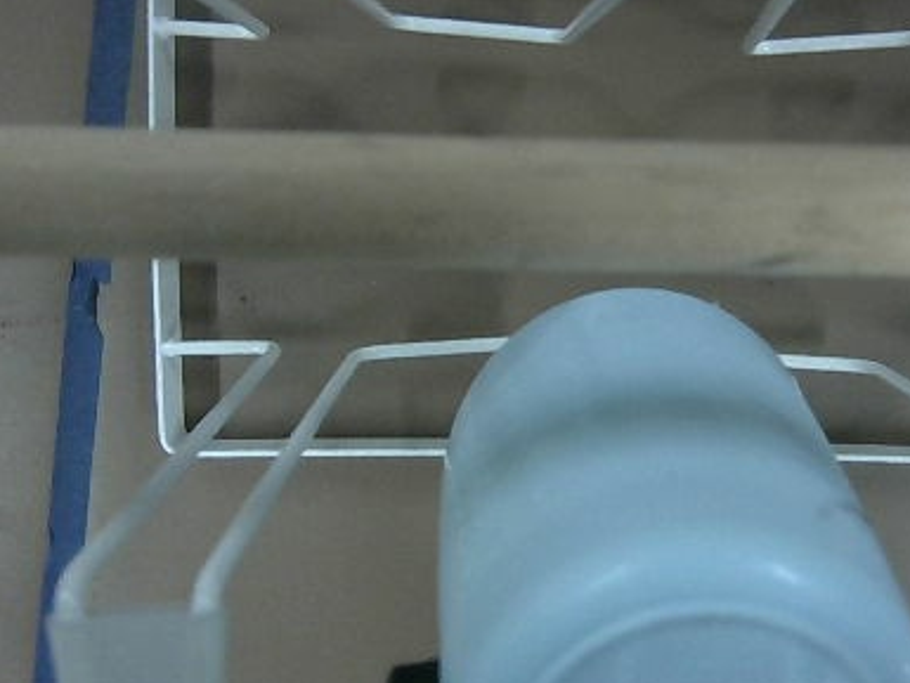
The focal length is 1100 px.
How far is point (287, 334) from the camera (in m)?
0.283
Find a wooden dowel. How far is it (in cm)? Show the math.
Position in the image: (372, 199)
Edges: (582, 269), (585, 142)
Size in the image = sqrt((585 - 582)^2 + (269 - 142)^2) = 127 px
True size ≈ 1.3 cm
Depth = focal length * true size / size in the image = 1100 * 1.3 / 127 = 11.3 cm
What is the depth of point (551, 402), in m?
0.153
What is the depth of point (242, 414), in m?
0.284
